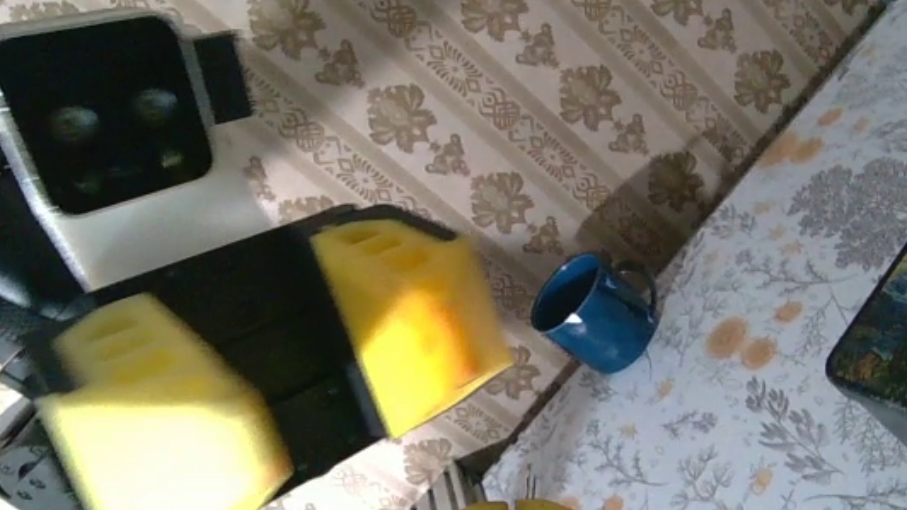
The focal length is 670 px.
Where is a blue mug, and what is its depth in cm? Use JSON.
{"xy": [590, 311], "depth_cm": 58.2}
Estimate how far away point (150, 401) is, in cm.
10.6
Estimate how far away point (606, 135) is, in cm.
70.7
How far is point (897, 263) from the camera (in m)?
0.340
